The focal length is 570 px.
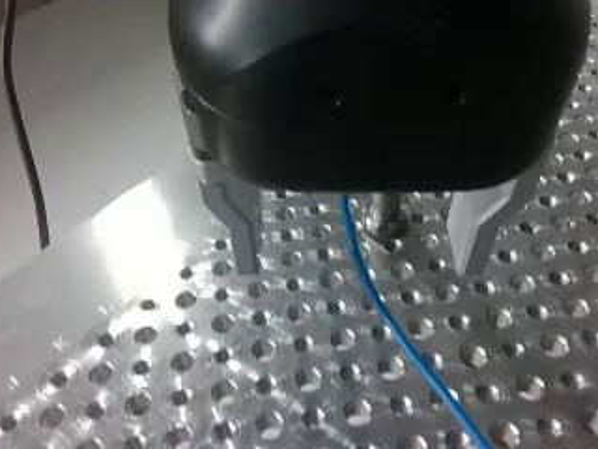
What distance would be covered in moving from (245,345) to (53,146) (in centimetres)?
145.5

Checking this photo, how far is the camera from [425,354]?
0.635ft

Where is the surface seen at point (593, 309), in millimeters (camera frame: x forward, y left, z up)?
(201, -106, -31)

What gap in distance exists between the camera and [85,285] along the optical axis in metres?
0.232

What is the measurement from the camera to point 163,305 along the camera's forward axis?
0.220 meters

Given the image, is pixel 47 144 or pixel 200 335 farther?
pixel 47 144

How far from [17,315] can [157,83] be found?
159.9 centimetres

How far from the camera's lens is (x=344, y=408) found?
18.2 cm

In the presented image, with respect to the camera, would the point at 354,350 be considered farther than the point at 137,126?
No

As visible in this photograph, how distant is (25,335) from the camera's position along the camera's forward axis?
21.5 cm

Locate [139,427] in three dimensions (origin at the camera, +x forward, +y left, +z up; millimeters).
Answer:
(184, 52, -66)

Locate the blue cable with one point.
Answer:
(389, 317)

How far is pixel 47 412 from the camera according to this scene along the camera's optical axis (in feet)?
0.626

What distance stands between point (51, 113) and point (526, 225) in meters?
1.631

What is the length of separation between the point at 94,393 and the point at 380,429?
97mm

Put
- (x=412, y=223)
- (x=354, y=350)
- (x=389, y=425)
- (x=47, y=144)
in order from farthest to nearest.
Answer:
1. (x=47, y=144)
2. (x=412, y=223)
3. (x=354, y=350)
4. (x=389, y=425)

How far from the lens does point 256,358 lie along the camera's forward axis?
19.9 cm

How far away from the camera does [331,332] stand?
204mm
